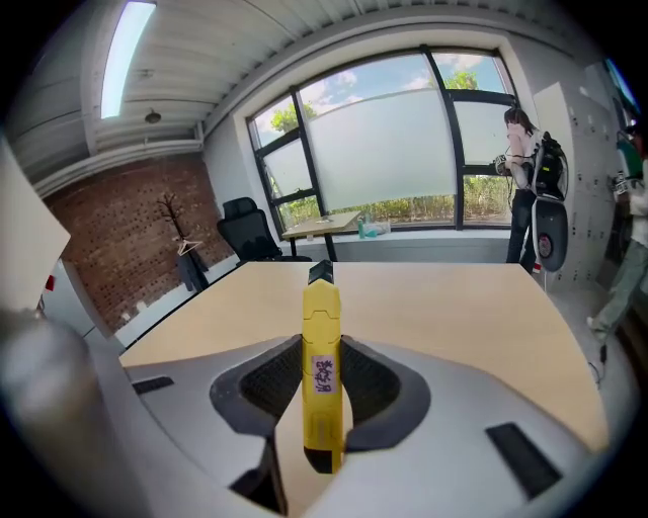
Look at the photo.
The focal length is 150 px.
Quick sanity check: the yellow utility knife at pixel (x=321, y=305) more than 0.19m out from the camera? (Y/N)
N
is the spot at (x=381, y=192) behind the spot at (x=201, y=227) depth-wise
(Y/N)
N
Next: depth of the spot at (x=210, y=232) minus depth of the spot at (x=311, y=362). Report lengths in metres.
Measured from the camera, the spot at (x=210, y=232) sits behind the spot at (x=311, y=362) by 2.52m.
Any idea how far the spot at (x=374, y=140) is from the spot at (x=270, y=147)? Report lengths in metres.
A straight line from the spot at (x=374, y=140) to the spot at (x=270, y=147) would be 1.51m long.
